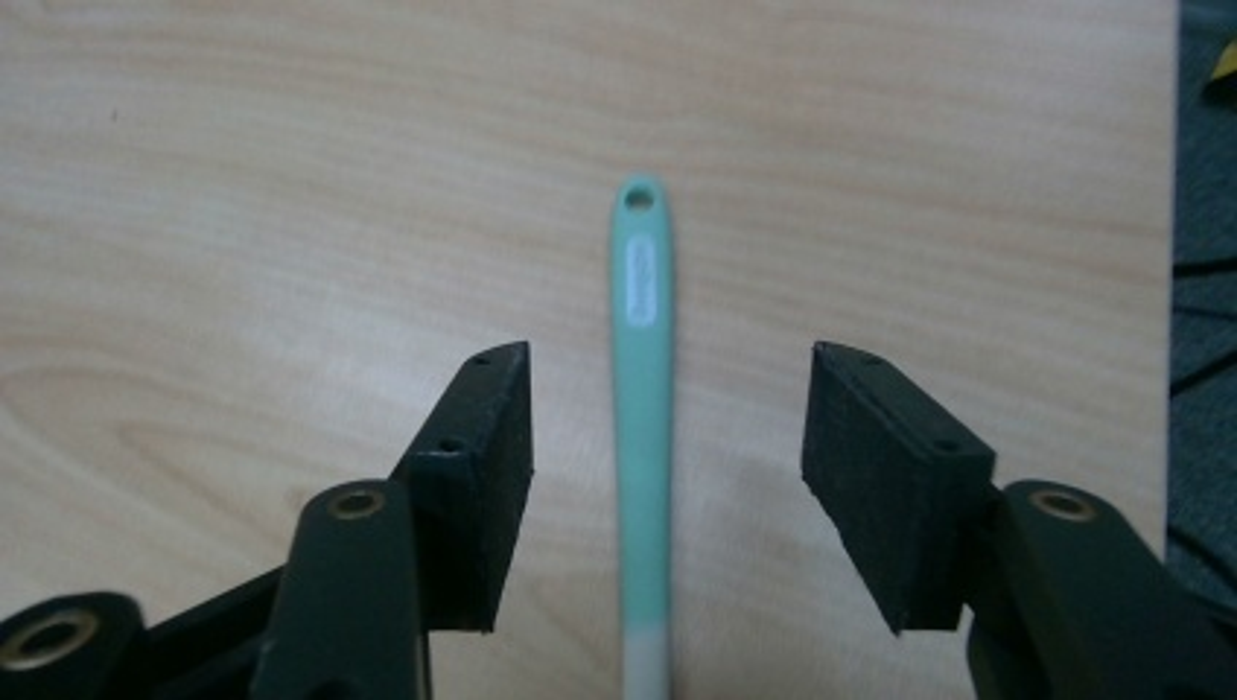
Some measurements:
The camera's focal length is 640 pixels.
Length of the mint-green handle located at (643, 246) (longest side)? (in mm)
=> 107 mm
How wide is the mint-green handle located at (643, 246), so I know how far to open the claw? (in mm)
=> 13 mm
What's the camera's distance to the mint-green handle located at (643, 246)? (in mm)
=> 156 mm
